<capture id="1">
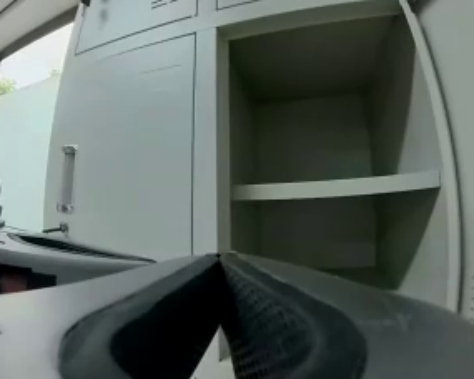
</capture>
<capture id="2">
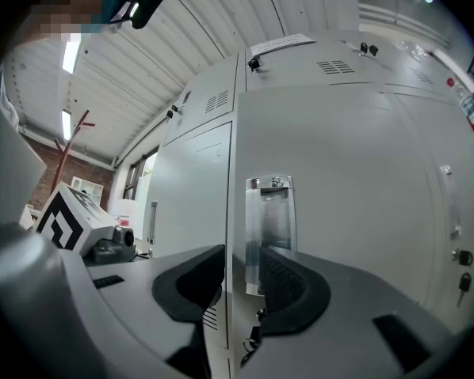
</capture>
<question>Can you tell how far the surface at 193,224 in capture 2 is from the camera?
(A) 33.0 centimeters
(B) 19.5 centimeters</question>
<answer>(B)</answer>
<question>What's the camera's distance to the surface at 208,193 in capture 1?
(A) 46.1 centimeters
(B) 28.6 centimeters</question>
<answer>(B)</answer>
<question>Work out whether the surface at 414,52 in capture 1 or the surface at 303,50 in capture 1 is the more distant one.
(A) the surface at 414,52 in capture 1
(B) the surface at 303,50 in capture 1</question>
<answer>(B)</answer>
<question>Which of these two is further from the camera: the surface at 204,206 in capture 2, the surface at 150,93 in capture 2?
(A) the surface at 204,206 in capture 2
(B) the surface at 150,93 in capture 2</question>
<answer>(B)</answer>
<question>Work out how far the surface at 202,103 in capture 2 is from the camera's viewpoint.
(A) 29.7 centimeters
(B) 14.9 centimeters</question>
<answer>(A)</answer>
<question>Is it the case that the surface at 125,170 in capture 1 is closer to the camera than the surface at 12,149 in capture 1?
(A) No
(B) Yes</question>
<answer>(B)</answer>
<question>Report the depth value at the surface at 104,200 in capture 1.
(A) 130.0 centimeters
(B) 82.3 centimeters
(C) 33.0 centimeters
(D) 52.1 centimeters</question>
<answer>(C)</answer>
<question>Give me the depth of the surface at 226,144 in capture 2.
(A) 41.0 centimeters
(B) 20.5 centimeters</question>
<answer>(B)</answer>
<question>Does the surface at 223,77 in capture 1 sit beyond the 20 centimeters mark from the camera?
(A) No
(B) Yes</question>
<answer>(B)</answer>
